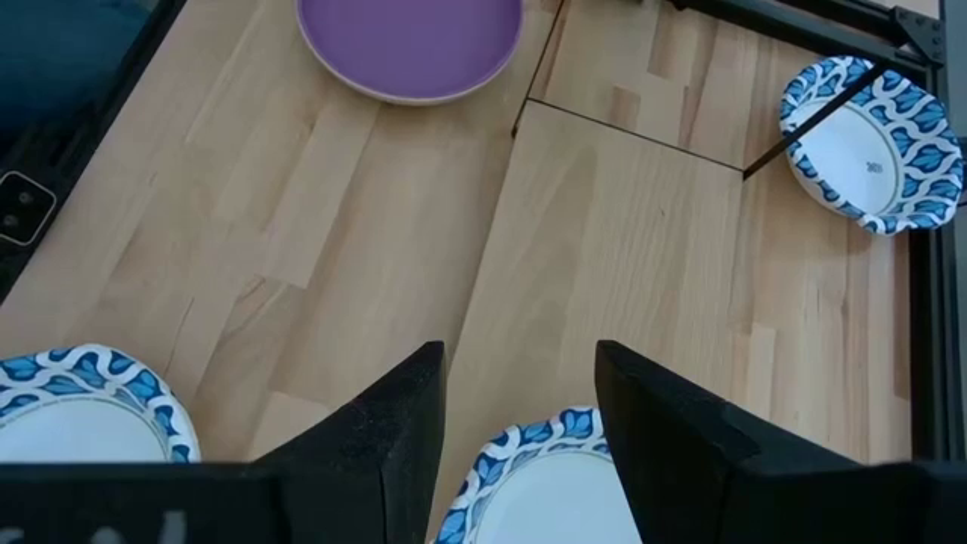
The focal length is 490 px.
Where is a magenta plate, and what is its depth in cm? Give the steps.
Location: (414, 50)
Opposite edges: (315, 52), (511, 52)
Size in the image = 511 − 315 = 196 px
Physical size ≈ 16.8 cm
Depth = focal length × physical size / size in the image = 490 × 16.8 / 196 = 42.0 cm
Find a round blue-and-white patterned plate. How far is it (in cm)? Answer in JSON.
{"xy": [92, 408], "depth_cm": 33.1}
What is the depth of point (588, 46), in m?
0.487
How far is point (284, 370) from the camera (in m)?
0.360
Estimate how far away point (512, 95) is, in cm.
45.7
